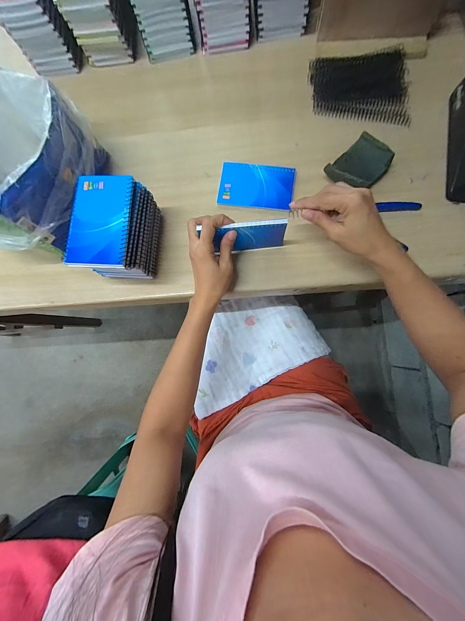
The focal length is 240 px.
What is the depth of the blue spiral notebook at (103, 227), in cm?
34.2
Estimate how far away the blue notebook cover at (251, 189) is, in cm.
43.0
